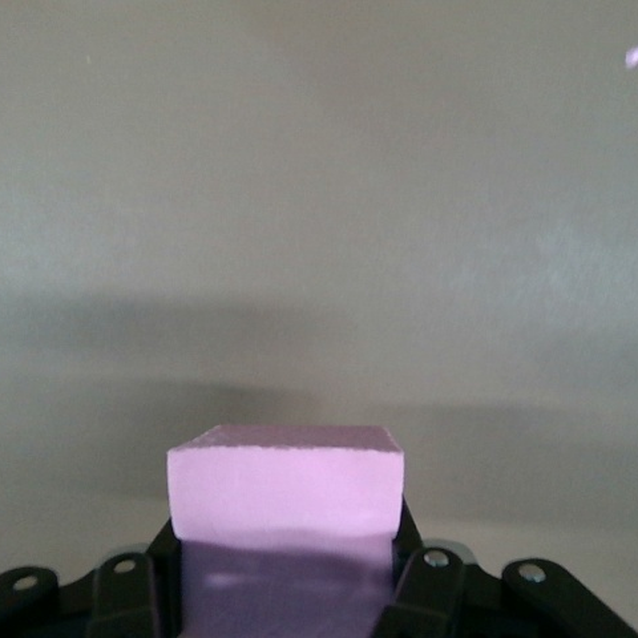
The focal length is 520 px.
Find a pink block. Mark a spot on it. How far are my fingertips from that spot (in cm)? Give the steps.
Where the fingertips would meet: at (294, 508), depth ≈ 16.4 cm
Pink block: at (286, 512), depth ≈ 12.2 cm
Forward = object depth - fingertip depth = 12.2 - 16.4 = -4.2 cm
Right of the fingertips ≈ 0.1 cm
Down from the fingertips ≈ -1.4 cm
Total distance = √(forward² + right² + down²) = √((-4.2)² + 0.1² + (-1.4)²) = 4.4 cm
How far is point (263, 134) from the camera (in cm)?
28.4
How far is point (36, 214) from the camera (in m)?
0.291
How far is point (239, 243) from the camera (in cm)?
28.7
